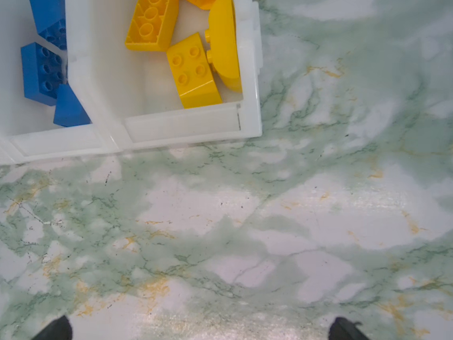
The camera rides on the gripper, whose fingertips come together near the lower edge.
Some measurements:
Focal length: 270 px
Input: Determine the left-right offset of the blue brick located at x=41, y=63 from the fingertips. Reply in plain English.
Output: The sideways correction needed to align the end effector with the blue brick located at x=41, y=63 is 14.8 centimetres left.
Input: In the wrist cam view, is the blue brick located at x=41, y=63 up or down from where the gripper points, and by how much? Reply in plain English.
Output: In the gripper's frame, the blue brick located at x=41, y=63 sits relative to its pointing line, up or down, at 6.6 centimetres up.
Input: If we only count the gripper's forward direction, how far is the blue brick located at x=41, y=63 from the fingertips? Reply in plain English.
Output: Counting only the direction the gripper points, the blue brick located at x=41, y=63 is ahead of the jaw tips by 22.3 centimetres.
